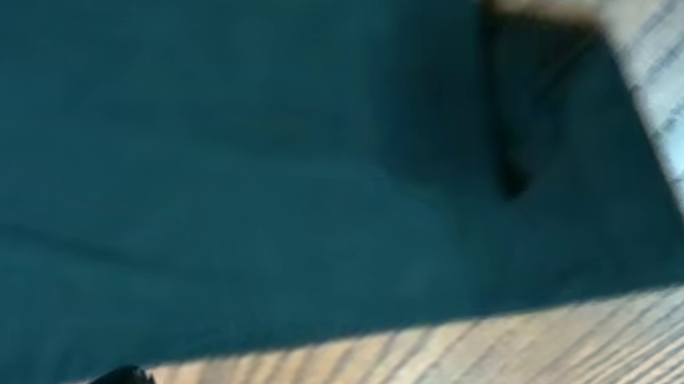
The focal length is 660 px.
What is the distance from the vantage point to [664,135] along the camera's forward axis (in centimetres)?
14.3

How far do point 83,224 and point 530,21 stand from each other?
172 mm

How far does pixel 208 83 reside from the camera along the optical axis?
183 millimetres

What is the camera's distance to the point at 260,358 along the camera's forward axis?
0.253 m

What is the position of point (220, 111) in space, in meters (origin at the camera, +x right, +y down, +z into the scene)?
(-0.033, -0.023, 0.188)

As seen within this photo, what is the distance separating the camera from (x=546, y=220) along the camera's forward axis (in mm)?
169

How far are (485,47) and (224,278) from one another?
0.419ft

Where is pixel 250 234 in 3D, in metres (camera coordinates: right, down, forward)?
(-0.028, 0.013, 0.213)

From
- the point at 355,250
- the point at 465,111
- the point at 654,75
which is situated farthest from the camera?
the point at 355,250

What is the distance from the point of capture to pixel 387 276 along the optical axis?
0.203 metres

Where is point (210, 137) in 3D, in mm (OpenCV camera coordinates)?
(-37, -16, 195)

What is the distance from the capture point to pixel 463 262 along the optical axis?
0.618 feet

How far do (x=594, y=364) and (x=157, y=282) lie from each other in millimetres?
153

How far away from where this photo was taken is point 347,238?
0.655ft

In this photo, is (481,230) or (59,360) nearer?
(481,230)

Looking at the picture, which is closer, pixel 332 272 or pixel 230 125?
pixel 230 125

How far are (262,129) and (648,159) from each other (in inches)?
4.05

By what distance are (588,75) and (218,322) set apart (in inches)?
6.47

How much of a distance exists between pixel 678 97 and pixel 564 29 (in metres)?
0.030

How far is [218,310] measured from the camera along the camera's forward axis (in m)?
0.244

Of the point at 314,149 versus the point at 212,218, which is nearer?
the point at 314,149

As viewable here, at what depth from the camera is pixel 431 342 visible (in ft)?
0.703

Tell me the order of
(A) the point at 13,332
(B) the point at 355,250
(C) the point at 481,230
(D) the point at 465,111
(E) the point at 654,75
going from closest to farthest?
1. (E) the point at 654,75
2. (D) the point at 465,111
3. (C) the point at 481,230
4. (B) the point at 355,250
5. (A) the point at 13,332
